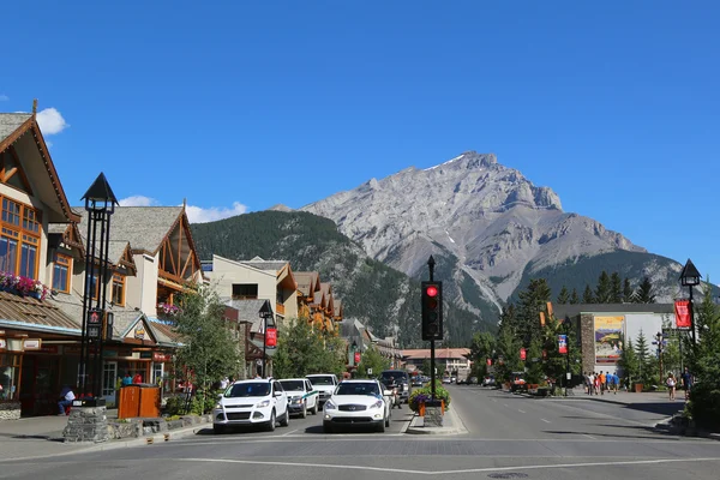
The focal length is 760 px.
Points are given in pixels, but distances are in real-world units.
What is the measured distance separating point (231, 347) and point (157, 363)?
16705 millimetres

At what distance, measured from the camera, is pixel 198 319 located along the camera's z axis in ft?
101

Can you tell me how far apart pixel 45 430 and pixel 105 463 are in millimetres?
10298

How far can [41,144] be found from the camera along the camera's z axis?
1253 inches

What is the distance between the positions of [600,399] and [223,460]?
45.5m

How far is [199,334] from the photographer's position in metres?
30.5

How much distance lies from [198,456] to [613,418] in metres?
23.2

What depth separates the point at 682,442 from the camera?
21.9 meters

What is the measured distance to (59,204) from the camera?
33969mm

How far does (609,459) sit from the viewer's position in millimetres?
16688

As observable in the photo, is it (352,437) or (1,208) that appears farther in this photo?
(1,208)

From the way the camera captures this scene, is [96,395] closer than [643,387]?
Yes

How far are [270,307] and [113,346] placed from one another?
3223cm

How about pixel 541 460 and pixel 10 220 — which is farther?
pixel 10 220

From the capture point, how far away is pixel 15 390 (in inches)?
1171

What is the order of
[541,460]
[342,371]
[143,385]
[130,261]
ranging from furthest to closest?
1. [342,371]
2. [130,261]
3. [143,385]
4. [541,460]

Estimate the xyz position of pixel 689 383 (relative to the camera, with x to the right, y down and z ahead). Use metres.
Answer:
(17.37, 7.56, 40.25)

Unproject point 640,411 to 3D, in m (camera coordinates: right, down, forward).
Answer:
(15.15, 9.25, 41.28)

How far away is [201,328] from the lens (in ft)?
101

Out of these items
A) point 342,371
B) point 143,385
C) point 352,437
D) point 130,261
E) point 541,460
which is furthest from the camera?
point 342,371

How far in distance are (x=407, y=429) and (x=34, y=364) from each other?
17.2 meters

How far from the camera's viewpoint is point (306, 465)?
1536cm

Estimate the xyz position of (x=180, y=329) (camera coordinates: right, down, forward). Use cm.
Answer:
(-727, 362, 3092)
